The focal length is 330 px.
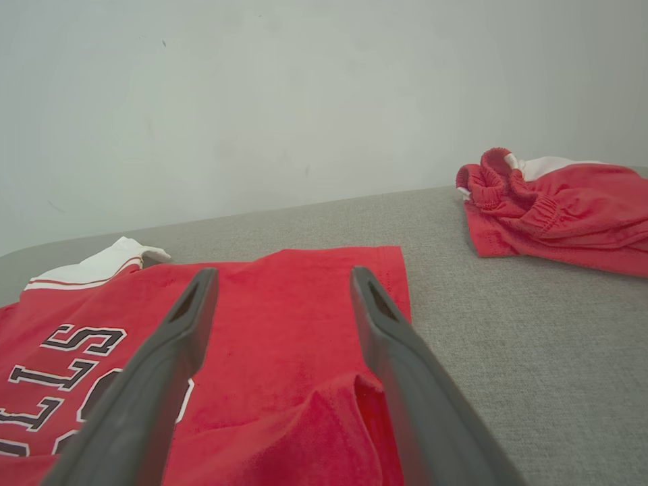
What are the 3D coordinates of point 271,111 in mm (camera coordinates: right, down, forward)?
(-84, -205, 527)

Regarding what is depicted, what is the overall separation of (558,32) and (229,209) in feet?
1.77

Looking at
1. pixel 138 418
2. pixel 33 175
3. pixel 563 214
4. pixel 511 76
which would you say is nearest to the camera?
pixel 138 418

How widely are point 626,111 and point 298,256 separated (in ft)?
1.70

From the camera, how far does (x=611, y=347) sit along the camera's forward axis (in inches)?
7.11

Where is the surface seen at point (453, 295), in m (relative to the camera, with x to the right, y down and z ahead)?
(0.088, 0.036, 0.230)

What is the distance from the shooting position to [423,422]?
2.39 inches

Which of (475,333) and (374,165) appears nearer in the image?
(475,333)

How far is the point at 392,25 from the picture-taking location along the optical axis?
1.517 feet

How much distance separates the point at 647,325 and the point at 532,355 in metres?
0.07

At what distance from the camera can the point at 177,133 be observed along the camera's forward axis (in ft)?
1.82

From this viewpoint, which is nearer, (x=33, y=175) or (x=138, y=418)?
(x=138, y=418)

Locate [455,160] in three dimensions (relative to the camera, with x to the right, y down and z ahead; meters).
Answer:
(0.201, -0.126, 0.535)

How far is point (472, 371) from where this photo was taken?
0.592ft

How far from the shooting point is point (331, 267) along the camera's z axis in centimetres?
25.4

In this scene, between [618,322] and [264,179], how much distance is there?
1.631ft

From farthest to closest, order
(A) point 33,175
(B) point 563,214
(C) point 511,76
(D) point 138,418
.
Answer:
1. (A) point 33,175
2. (C) point 511,76
3. (B) point 563,214
4. (D) point 138,418

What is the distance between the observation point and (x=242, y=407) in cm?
17.3

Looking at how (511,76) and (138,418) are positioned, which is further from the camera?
(511,76)

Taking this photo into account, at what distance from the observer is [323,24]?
1.536ft

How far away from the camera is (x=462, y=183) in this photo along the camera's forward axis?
331mm

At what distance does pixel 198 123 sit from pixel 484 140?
1.468ft

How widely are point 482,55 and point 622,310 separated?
396 millimetres
